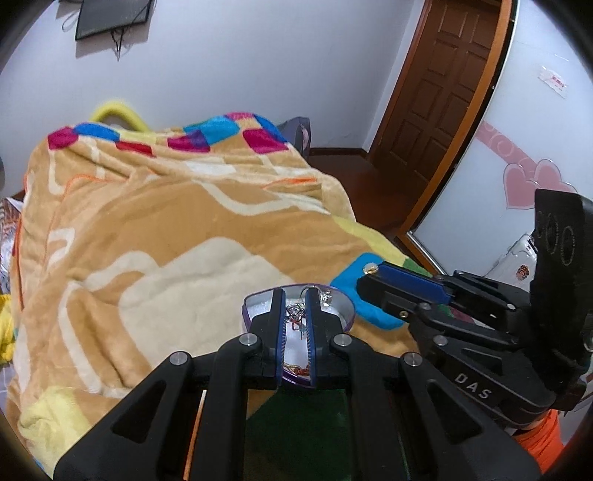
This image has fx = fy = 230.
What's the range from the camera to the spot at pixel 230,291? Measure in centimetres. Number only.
22.2
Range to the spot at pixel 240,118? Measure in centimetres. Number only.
60.7
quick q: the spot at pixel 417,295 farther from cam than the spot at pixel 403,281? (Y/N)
N
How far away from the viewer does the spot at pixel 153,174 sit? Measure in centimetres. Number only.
31.1
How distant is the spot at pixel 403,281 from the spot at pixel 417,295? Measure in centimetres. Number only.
2.7
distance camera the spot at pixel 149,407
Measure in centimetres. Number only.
4.4
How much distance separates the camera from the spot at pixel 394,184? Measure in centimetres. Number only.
188.7
